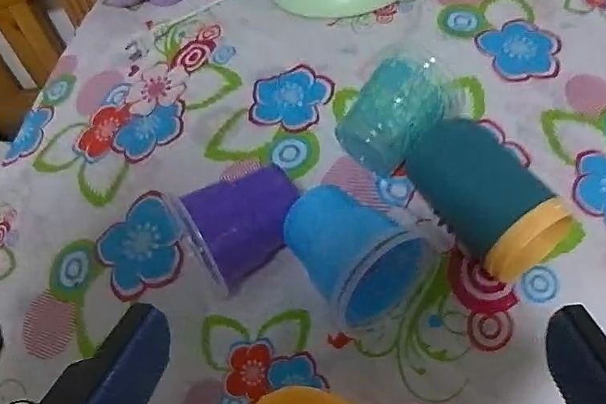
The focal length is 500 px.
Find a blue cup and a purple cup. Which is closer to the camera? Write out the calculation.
Blue cup: at (366, 263), depth ≈ 25.6 cm
Purple cup: at (231, 223), depth ≈ 29.4 cm
Depths: 25.6 < 29.4
Answer: blue cup
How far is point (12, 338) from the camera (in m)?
0.322
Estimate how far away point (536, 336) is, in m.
0.292
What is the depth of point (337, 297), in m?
0.260
